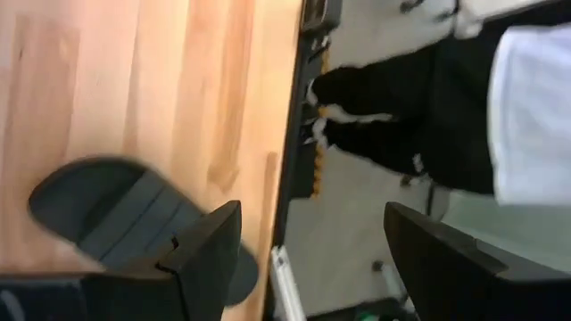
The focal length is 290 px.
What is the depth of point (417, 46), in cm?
173.7
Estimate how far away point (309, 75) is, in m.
0.408
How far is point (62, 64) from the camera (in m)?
0.257
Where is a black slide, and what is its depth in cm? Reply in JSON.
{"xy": [103, 201], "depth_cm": 26.4}
